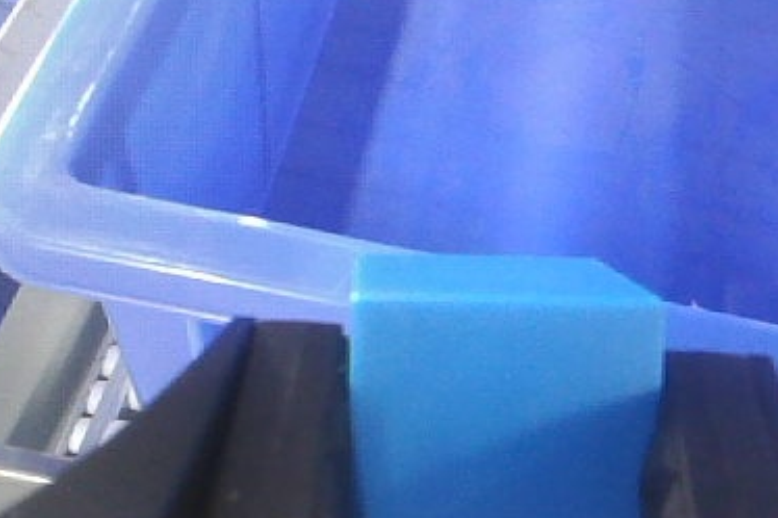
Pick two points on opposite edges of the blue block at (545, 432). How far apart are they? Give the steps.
Actual span: about 3.1 cm
Edge pixels: (355, 430), (650, 434)
Span in pixels = sqrt((650 - 355)^2 + (434 - 430)^2) = 295 px
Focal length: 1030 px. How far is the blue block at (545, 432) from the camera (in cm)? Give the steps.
Depth = focal length * actual span / span in pixels = 1030 * 3.1 / 295 = 10.8 cm
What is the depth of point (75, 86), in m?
0.222
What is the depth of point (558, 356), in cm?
10.6
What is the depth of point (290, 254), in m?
0.208
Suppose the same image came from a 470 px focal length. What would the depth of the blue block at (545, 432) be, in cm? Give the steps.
Depth = focal length * actual span / span in pixels = 470 * 3.1 / 295 = 4.9 cm
